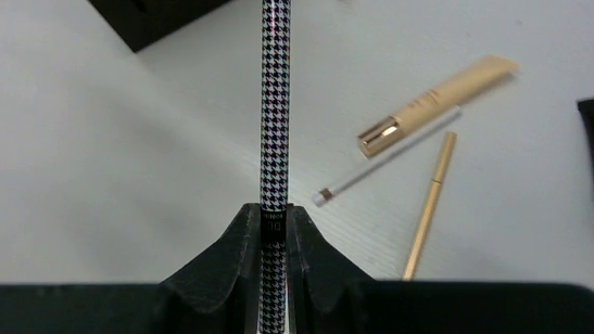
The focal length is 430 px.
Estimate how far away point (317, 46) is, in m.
0.362
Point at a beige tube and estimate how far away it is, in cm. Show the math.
Position in the image: (483, 74)
Opposite edges: (360, 148), (507, 59)
Apparent span = √((507 - 360)² + (148 - 59)²) = 172 px
Real span ≈ 12.7 cm
Distance from the camera = focal length × real span / apparent span = 430 × 12.7 / 172 = 31.8 cm
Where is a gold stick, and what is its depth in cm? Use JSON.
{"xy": [449, 142], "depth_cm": 30.4}
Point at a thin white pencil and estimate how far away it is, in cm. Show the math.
Position in the image: (377, 162)
Opposite edges: (314, 202), (461, 108)
Apparent span = √((461 - 314)² + (202 - 108)²) = 174 px
Real span ≈ 12.6 cm
Distance from the camera = focal length × real span / apparent span = 430 × 12.6 / 174 = 31.1 cm
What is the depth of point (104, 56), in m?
0.407
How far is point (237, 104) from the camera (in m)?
0.357
